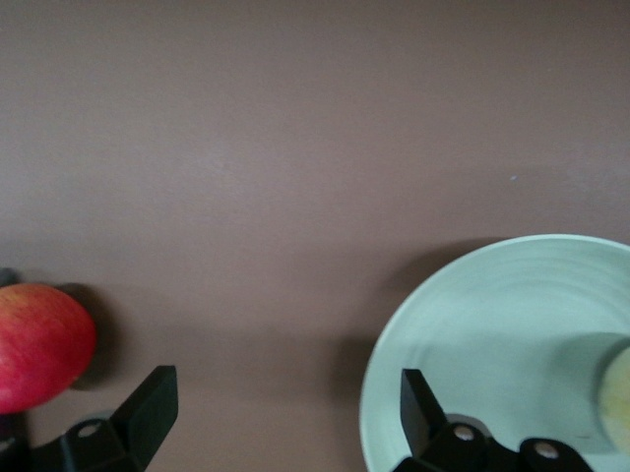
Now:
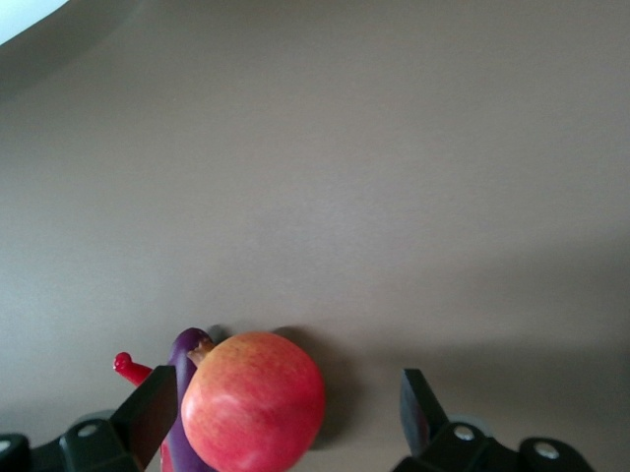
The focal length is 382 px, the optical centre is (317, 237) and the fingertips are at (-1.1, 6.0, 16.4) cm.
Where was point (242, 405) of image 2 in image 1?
out of view
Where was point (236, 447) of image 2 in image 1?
out of view
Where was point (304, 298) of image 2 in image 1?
[99, 262]
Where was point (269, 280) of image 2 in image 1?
[69, 239]
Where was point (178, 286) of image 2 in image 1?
out of view
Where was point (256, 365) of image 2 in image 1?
[21, 317]
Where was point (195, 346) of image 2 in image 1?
out of view
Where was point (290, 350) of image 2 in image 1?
[66, 307]
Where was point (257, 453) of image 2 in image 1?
[4, 391]
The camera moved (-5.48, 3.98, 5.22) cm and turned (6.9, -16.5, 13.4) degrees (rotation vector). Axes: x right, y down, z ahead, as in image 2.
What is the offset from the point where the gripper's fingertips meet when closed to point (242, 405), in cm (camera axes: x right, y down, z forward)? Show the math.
In image 1: out of view, so can't triangulate
Estimated depth ≈ 18.7 cm
Right of the camera = (x − centre x) × depth ÷ focal length = (242 − 317) × 18.7 ÷ 382 = -3.7 cm
Down from the camera = (y − centre y) × depth ÷ focal length = (405 − 237) × 18.7 ÷ 382 = 8.2 cm
From the fingertips = (right, down, depth) − fingertips = (-3.7, 8.2, 18.7) − (-1.1, 6.0, 16.4) = (-2.6, 2.2, 2.3) cm
Would closing now pinch that exact spot? no
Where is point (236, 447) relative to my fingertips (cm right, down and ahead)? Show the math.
In image 1: out of view, so can't triangulate
Estimated depth ≈ 18.9 cm
Right of the camera = (x − centre x) × depth ÷ focal length = (236 − 317) × 18.9 ÷ 382 = -4.0 cm
Down from the camera = (y − centre y) × depth ÷ focal length = (447 − 237) × 18.9 ÷ 382 = 10.4 cm
From the fingertips = (right, down, depth) − fingertips = (-4.0, 10.4, 18.9) − (-1.1, 6.0, 16.4) = (-2.9, 4.4, 2.5) cm
Would closing now pinch that exact spot? no
